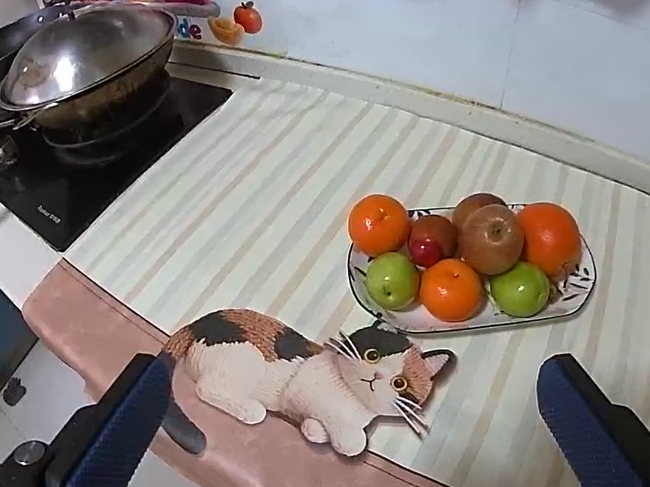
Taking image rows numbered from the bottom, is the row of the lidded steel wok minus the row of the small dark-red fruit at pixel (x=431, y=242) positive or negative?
positive
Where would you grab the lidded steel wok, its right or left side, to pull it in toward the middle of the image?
right
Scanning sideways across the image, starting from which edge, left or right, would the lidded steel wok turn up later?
right
